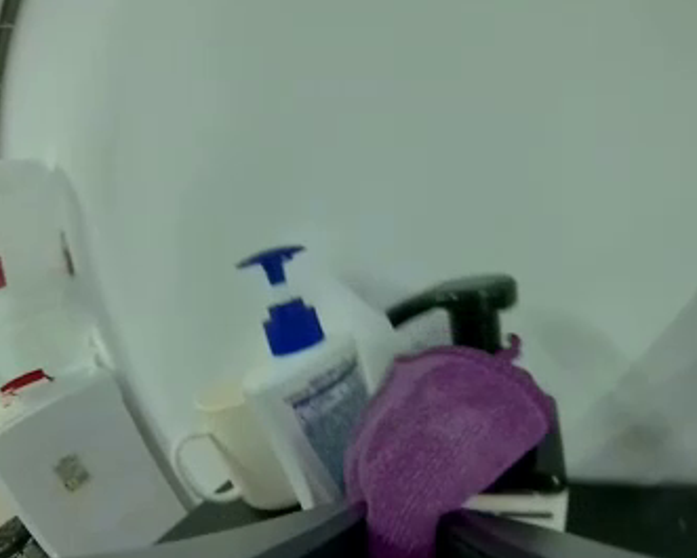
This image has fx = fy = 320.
(1) What's the range from the camera to pixel (396,186), in millimetres? Return JSON.
Solution: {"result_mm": 184}
(2) What's the range from the camera to pixel (420,243), in millimetres? Return JSON.
Solution: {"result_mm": 183}
(3) What's the range from the camera to pixel (508,249), in millimetres? Return JSON.
Solution: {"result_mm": 155}
(4) What's the range from the camera to pixel (620,331), in millimetres? Return JSON.
Solution: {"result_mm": 126}
(5) What's the range from the camera to pixel (571,234), in millimetres? Return JSON.
Solution: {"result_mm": 135}
(6) What's the range from the camera to pixel (436,89), in millimetres? Return JSON.
Solution: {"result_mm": 160}
(7) Pixel (662,226) — depth, in millimetres? Return JSON.
Solution: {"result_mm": 109}
